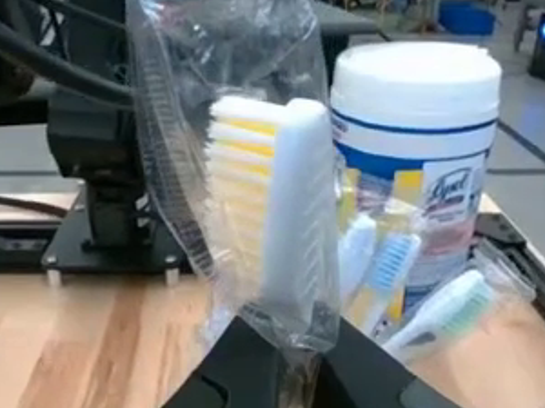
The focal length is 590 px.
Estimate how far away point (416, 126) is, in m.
0.352
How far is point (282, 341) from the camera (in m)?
0.086
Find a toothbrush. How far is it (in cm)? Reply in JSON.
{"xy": [455, 307], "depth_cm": 22.7}
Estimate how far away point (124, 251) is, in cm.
54.1
